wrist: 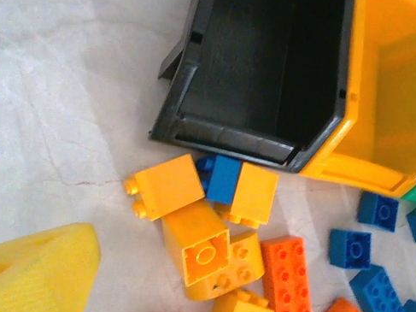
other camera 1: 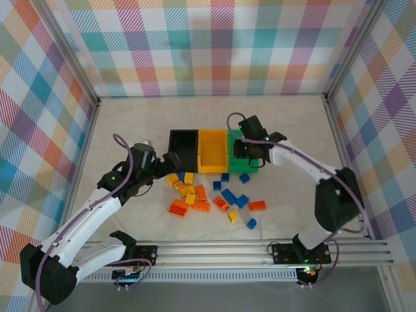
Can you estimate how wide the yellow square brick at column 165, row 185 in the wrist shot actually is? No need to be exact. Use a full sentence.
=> The span of the yellow square brick at column 165, row 185 in the wrist shot from edge to edge is 0.03 meters.
